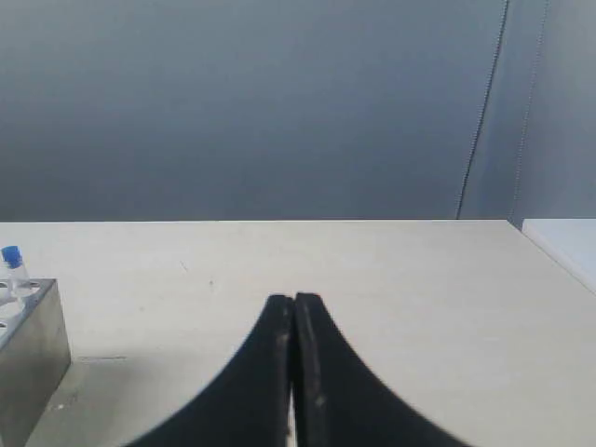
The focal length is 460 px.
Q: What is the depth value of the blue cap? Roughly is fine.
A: 36 cm
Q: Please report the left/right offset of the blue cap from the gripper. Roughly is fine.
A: left 21 cm
